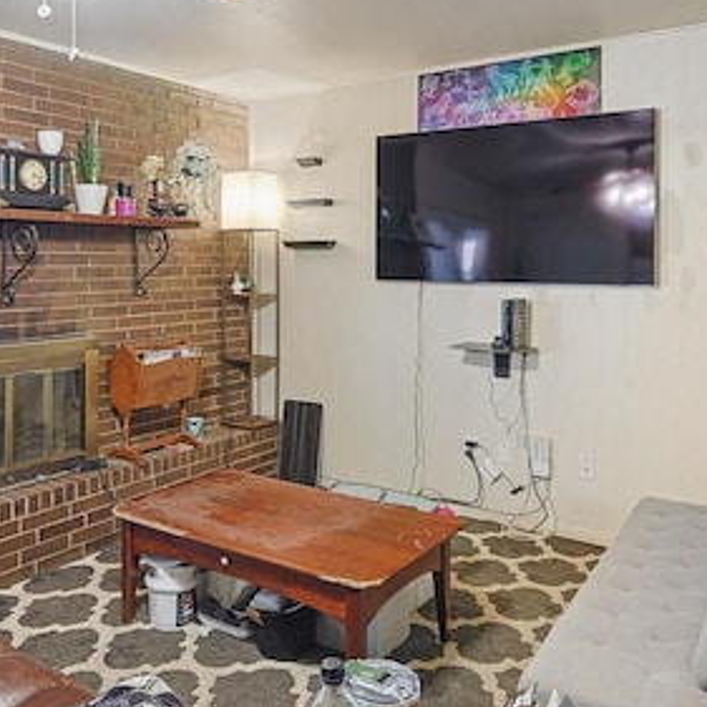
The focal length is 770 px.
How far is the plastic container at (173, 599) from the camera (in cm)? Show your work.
Endpoints: (169, 559), (169, 631)
True size ≈ 25.3 cm
Apparent size = 631 - 559 = 72 px
Depth = focal length · true size / apparent size = 770 · 25.3 / 72 = 270.6 cm
